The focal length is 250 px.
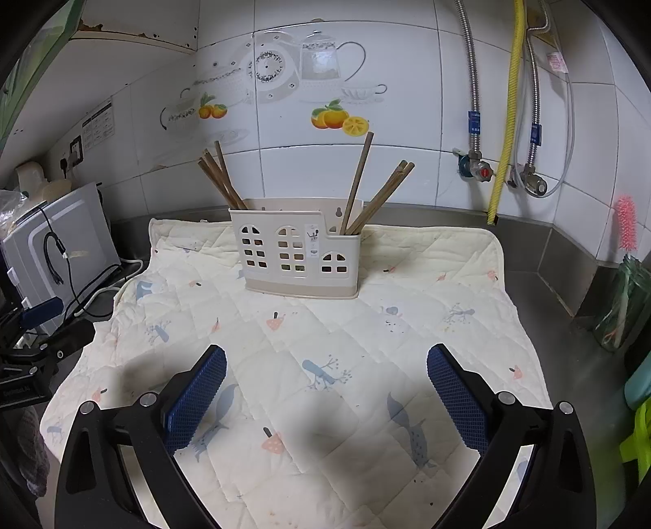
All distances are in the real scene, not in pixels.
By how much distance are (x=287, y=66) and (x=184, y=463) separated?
1.911ft

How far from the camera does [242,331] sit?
1.107 feet

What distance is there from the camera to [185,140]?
0.41 meters

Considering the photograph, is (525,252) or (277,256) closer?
(277,256)

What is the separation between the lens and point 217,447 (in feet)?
0.64

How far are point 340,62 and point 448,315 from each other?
45.5cm

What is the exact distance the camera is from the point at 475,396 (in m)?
0.07

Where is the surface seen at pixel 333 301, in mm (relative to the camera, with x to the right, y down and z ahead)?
(13, 39, 389)

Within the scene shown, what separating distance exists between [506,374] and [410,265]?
0.26 m

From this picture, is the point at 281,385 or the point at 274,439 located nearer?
the point at 274,439

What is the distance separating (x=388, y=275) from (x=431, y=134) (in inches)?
10.69

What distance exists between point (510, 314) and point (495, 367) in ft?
0.42

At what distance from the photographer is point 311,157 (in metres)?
0.42

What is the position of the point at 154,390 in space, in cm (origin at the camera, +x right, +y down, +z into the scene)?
(-21.7, 14.6, 24.2)

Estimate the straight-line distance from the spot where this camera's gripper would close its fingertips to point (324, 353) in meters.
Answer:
0.18

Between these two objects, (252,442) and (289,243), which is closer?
(252,442)

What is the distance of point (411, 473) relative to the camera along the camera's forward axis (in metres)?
0.17

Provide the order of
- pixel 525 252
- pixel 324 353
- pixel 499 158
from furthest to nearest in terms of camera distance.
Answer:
1. pixel 525 252
2. pixel 499 158
3. pixel 324 353

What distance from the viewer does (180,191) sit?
18.59 inches

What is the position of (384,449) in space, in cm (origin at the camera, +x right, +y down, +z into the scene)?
(5.7, 16.5, 19.4)

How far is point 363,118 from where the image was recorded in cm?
36.6

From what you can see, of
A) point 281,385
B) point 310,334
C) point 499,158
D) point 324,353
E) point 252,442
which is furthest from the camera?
point 499,158

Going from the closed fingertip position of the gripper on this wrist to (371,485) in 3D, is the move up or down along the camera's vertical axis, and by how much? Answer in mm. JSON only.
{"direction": "down", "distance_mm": 150}

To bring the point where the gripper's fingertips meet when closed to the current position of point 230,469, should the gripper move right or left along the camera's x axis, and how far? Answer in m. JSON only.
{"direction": "left", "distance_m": 0.091}

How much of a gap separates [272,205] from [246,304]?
16.7 cm

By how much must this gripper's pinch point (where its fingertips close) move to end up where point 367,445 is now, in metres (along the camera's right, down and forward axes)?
(0.040, 0.126, 0.071)

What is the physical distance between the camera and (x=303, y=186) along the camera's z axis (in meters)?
0.45
